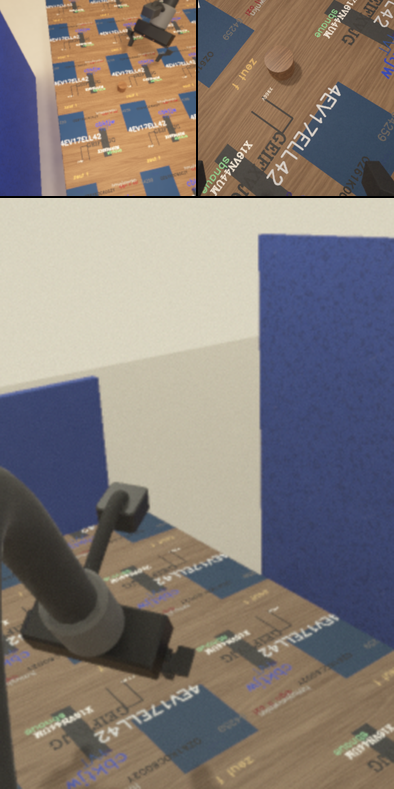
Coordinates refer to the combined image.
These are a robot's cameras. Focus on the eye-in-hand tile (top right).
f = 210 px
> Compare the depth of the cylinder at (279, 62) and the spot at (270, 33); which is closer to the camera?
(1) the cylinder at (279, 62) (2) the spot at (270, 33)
(1) the cylinder at (279, 62)
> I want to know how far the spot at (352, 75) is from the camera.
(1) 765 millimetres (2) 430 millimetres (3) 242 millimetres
(3) 242 millimetres
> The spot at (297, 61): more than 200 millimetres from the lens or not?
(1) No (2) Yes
(2) Yes
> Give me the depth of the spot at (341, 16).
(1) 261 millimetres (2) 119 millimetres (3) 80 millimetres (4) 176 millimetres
(1) 261 millimetres
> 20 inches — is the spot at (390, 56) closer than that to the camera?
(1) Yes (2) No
(1) Yes
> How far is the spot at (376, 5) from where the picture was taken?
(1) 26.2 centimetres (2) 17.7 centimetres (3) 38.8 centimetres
(1) 26.2 centimetres
